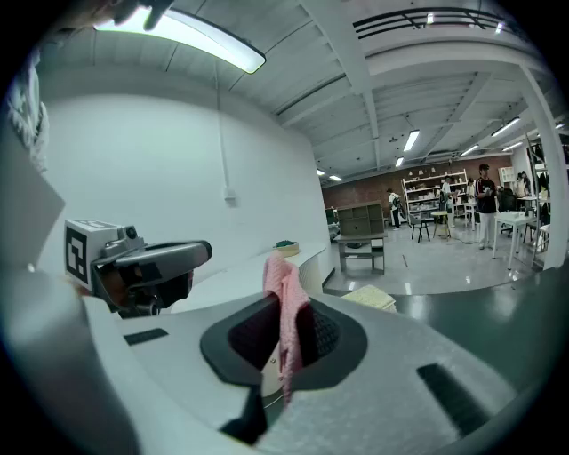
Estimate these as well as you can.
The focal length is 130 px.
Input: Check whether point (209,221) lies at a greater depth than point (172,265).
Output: yes
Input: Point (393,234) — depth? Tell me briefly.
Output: Its depth is about 4.05 meters.
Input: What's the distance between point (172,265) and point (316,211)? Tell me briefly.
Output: Estimated: 2.28 meters.
